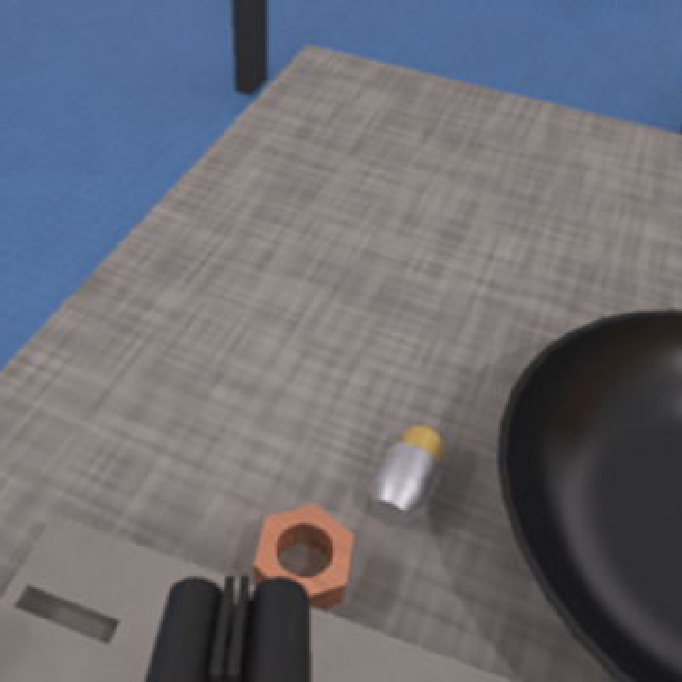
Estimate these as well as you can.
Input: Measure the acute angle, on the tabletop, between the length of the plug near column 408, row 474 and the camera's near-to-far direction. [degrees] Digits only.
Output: 20
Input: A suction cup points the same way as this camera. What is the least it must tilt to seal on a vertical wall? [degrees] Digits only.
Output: 48
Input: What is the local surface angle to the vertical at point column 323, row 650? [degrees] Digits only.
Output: 90
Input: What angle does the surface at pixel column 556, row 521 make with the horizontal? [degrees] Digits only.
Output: 33
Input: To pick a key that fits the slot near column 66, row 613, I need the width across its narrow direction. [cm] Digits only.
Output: 0.8
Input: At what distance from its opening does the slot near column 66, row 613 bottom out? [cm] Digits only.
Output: 1.0
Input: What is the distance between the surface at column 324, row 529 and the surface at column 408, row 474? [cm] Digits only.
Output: 3.7
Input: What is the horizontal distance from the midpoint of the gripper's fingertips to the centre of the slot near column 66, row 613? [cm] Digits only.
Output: 7.7
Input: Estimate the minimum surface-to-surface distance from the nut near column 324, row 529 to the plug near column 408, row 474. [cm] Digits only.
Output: 1.7
